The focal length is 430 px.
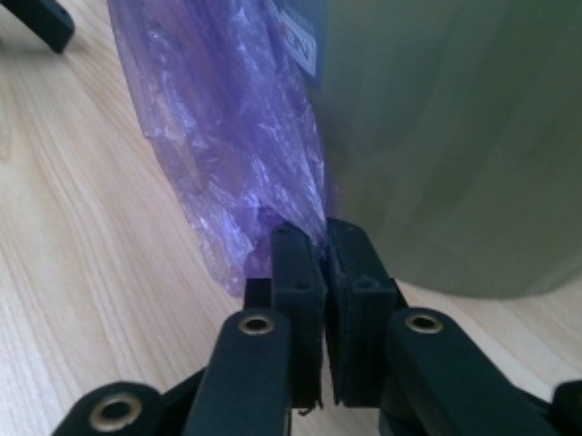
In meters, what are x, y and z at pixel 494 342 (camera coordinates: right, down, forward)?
(0.072, 0.044, 0.153)

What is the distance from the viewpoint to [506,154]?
0.107 metres

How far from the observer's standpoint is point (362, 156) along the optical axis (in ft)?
0.422

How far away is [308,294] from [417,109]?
5.8 cm

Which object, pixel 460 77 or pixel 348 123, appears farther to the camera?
pixel 348 123

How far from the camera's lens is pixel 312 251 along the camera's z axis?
8.9 cm

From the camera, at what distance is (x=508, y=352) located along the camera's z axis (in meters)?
0.151

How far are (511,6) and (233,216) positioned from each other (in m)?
0.076

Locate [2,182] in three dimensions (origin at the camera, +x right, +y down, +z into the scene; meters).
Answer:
(-0.125, -0.015, 0.181)

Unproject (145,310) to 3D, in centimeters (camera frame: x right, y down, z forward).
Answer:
(-5.1, 3.3, 14.9)

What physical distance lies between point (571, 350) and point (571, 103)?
10.2 centimetres

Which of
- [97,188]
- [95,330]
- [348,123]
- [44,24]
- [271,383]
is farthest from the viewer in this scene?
[44,24]

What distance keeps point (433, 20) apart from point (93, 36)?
0.797 feet

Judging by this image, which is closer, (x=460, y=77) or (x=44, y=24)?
(x=460, y=77)

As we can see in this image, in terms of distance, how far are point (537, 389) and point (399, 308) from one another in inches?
3.87

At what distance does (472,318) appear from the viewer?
159 mm

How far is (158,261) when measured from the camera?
16.3 cm

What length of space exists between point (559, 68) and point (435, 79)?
24 millimetres

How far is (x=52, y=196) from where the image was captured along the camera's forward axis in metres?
0.178

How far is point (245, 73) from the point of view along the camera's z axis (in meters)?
0.101

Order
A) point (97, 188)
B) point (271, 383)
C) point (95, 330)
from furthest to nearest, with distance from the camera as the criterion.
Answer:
point (97, 188) > point (95, 330) > point (271, 383)

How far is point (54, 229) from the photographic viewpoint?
168 mm

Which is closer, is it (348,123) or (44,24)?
(348,123)
